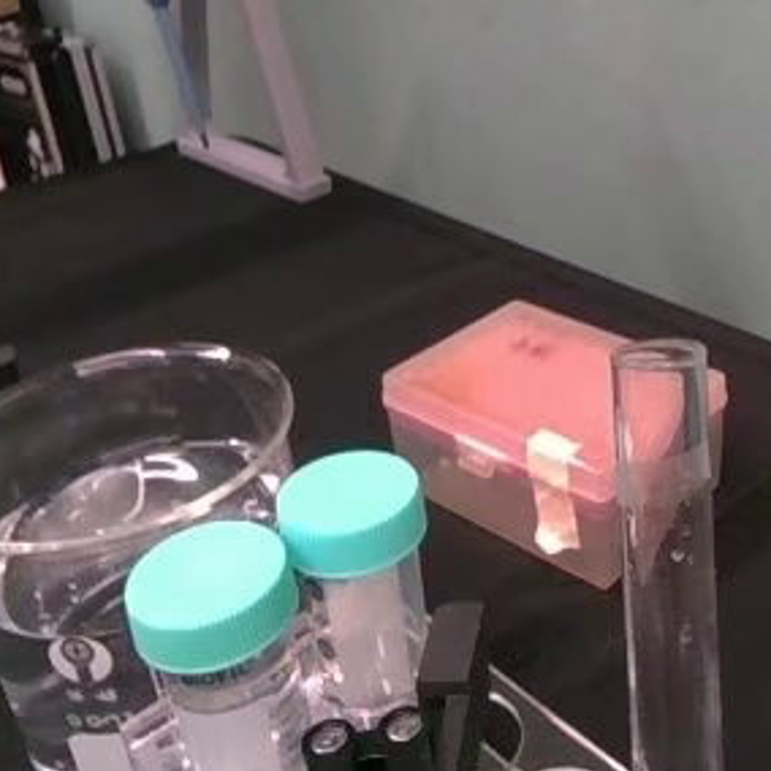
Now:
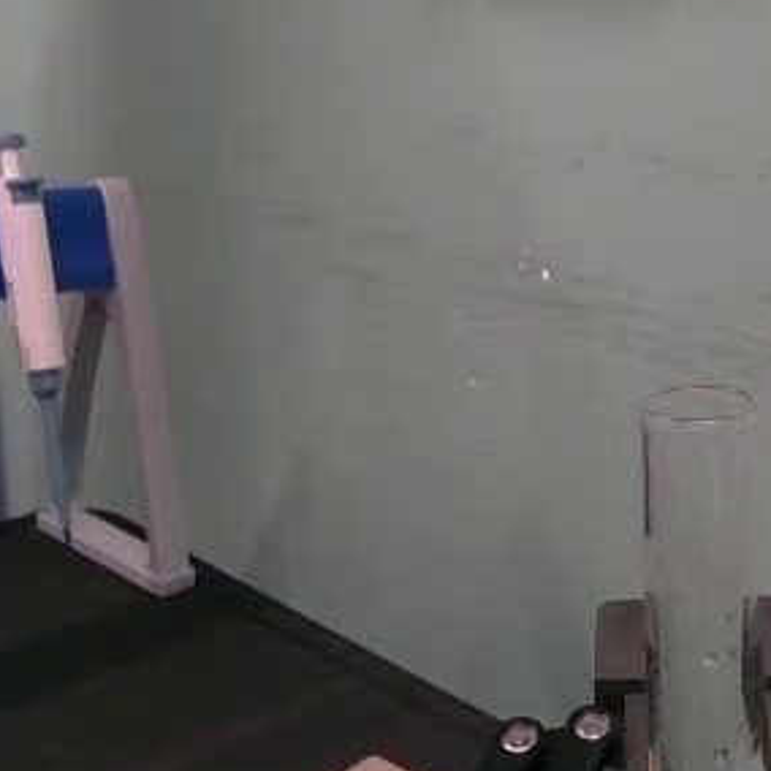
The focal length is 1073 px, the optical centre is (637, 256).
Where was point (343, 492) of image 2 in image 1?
[465, 123]
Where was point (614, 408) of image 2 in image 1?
[732, 6]
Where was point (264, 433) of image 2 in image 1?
[382, 72]
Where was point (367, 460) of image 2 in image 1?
[485, 88]
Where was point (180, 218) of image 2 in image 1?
out of view
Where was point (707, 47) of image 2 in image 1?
out of view
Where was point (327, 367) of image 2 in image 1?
out of view
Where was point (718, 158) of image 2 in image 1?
out of view
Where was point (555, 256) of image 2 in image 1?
out of view
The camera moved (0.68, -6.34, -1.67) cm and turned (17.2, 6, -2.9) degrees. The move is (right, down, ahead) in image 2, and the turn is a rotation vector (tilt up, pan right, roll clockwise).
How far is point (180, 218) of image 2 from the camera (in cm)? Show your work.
In image 1: out of view, so can't triangulate
Depth: about 126.2 cm
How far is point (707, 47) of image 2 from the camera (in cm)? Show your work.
In image 1: out of view, so can't triangulate
Depth: about 81.1 cm
